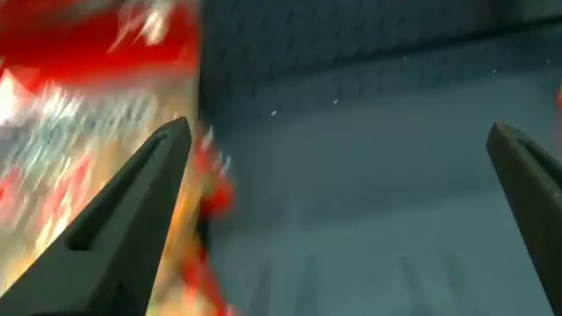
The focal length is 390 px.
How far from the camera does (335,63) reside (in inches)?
16.52

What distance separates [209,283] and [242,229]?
59mm

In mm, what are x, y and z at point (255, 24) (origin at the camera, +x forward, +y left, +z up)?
(385, 25, 133)

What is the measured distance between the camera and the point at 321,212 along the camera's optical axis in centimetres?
33.6

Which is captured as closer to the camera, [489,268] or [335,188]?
[489,268]

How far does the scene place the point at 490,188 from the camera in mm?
327

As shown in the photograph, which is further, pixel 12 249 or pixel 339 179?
pixel 339 179

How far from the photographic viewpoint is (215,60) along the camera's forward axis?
40.5cm

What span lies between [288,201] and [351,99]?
6.02 inches

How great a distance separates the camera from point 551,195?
3.56 inches

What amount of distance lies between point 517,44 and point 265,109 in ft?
0.97

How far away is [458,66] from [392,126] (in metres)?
0.11

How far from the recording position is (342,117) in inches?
16.50

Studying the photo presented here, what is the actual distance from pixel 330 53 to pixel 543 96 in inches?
9.20

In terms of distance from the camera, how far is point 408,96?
0.43 m

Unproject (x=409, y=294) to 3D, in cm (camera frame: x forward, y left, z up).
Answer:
(27.0, -9.1, -9.6)

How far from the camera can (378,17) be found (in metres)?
0.39

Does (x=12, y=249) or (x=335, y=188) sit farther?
(x=335, y=188)

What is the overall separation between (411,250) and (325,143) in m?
0.14

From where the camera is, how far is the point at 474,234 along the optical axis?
297 millimetres

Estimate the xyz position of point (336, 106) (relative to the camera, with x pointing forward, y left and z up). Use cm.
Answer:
(43.2, -6.3, 5.8)
